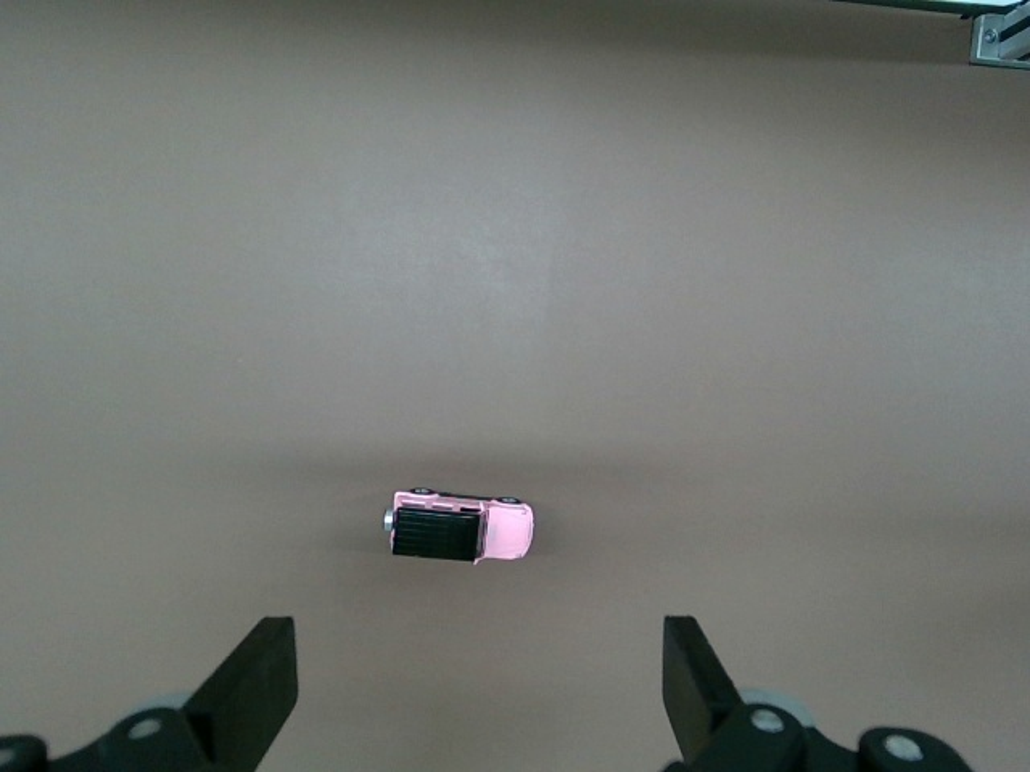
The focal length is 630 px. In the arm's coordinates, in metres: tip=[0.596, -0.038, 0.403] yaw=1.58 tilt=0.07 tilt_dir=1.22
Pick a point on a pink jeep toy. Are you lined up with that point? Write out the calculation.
Pink jeep toy: pixel (444, 526)
Where the gripper would land: (478, 409)
Gap right in the picture ~ -0.031 m
Gap up in the picture ~ -0.091 m
Picture right, in the arm's axes = (cos(yaw), sin(yaw)) = (cos(1.58), sin(1.58)) = (-0.009, 1.000)
Picture up, in the arm's axes = (-sin(yaw), cos(yaw)) = (-1.000, -0.009)
Move = gap right * picture right + gap up * picture up = -0.031 * (-0.009, 1.000) + (-0.091) * (-1.000, -0.009) = (0.091, -0.030) m
Target = tip + move = (0.596, -0.038) + (0.091, -0.030) = (0.687, -0.068) m
Length of the move = sqrt(0.091**2 + (-0.030)**2) = 0.096 m
Lined up (within 0.02 m)? 0.096 >= 0.02, so no
